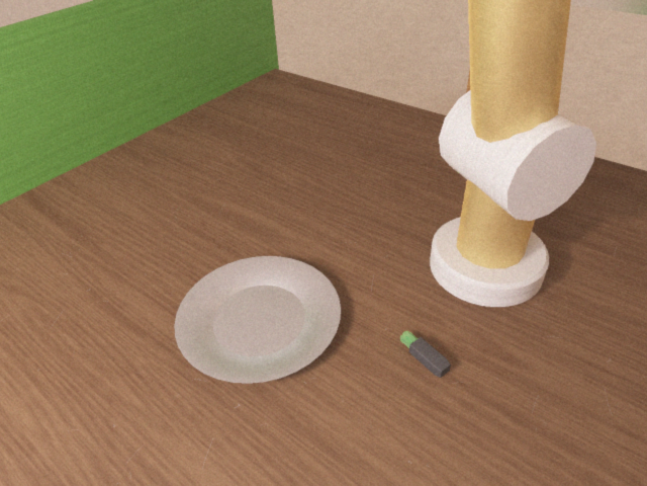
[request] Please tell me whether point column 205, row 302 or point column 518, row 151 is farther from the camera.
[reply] point column 205, row 302
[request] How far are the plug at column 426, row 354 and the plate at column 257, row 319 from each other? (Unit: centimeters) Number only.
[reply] 18.3
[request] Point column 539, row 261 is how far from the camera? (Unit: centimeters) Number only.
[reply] 54.9
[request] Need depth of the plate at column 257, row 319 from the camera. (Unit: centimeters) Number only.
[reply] 54.3
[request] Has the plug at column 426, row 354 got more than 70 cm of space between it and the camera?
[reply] No
